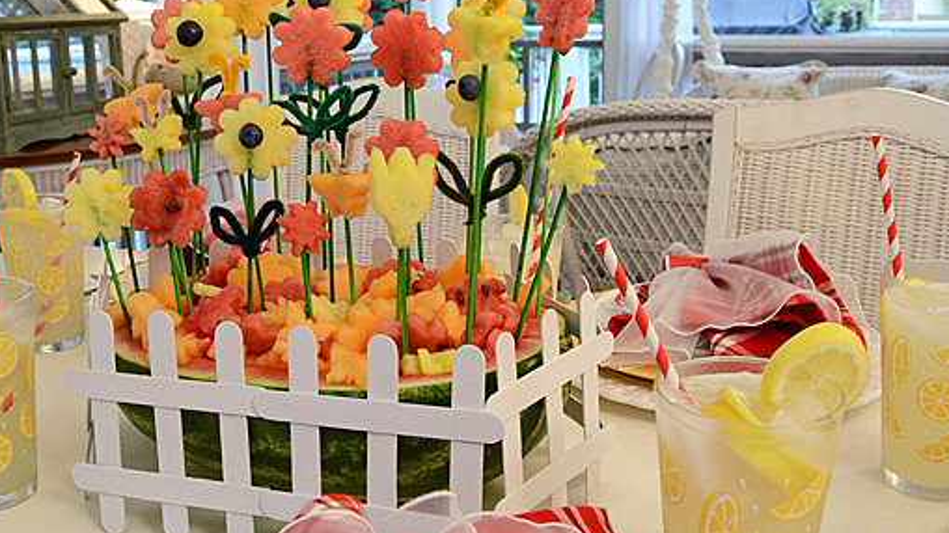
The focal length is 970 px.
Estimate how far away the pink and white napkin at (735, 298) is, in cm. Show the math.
Opposite edges: (606, 325), (843, 298)
True size ≈ 23.5 cm
Apparent size = √((843 - 606)² + (325 - 298)²) = 239 px
Distance = focal length × true size / apparent size = 970 × 23.5 / 239 = 95.4 cm
